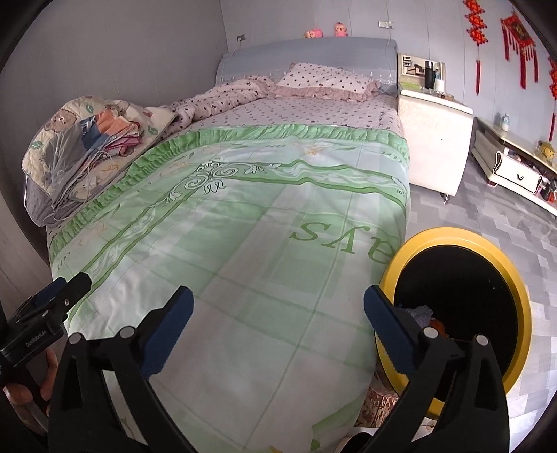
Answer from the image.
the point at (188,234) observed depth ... 376 mm
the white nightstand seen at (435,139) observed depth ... 867 mm
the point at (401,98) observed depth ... 848 mm
